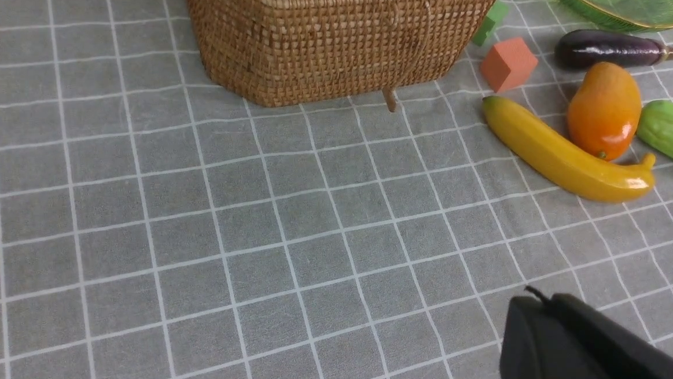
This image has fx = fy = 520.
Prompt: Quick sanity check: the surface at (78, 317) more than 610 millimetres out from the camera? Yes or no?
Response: no

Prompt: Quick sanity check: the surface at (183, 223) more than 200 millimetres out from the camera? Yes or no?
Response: yes

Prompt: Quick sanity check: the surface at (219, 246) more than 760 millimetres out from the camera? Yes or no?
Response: no

